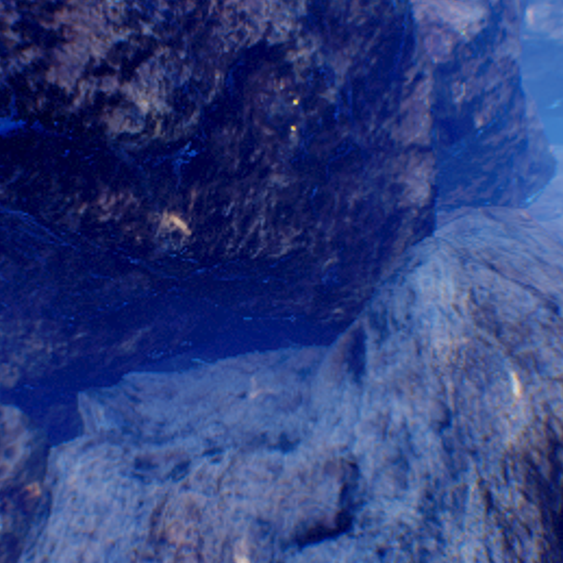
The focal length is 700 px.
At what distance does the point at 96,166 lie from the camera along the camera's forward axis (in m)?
3.71

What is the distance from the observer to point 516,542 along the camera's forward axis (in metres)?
3.87

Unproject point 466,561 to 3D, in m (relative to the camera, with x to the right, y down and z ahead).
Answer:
(0.90, 1.40, 3.74)

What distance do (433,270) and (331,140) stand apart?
115 cm

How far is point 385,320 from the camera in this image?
5135mm

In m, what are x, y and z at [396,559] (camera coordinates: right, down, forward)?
(0.55, 1.39, 3.68)

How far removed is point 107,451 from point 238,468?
1.10m

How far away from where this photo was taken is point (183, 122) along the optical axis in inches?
143

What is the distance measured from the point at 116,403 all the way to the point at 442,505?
302cm

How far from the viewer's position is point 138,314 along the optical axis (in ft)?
17.8

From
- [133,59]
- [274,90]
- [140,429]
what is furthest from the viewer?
[140,429]

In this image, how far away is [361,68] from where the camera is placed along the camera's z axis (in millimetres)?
4919

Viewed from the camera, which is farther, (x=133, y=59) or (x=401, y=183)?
(x=401, y=183)

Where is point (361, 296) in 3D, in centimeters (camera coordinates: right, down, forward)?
(59, 10, 557)

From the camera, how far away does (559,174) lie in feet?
40.9

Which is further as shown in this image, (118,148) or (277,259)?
(277,259)

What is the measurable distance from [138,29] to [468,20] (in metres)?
4.13

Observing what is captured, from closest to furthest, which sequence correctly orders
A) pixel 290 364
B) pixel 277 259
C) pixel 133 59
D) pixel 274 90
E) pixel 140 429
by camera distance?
pixel 133 59
pixel 274 90
pixel 277 259
pixel 140 429
pixel 290 364

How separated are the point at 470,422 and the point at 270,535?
53.5 inches

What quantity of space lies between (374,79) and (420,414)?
95.5 inches

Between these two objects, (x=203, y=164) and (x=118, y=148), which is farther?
(x=203, y=164)

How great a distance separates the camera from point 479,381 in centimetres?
449

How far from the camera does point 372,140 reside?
17.4 ft
